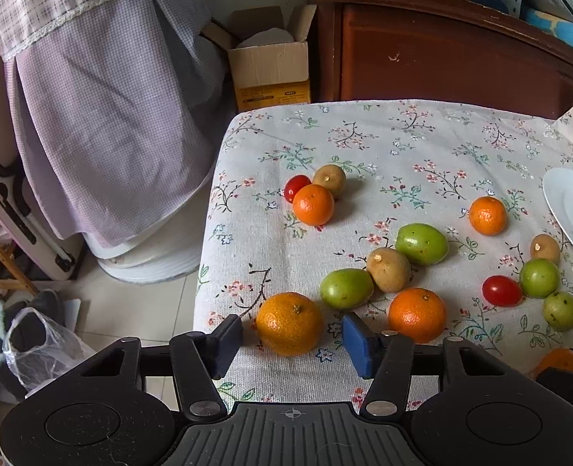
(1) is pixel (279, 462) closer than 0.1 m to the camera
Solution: Yes.
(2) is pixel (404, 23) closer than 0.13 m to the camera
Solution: No.
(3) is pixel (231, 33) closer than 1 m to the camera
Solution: Yes.
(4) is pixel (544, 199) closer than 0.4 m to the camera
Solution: Yes.
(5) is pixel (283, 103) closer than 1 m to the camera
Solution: Yes.
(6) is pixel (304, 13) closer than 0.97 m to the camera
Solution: Yes.
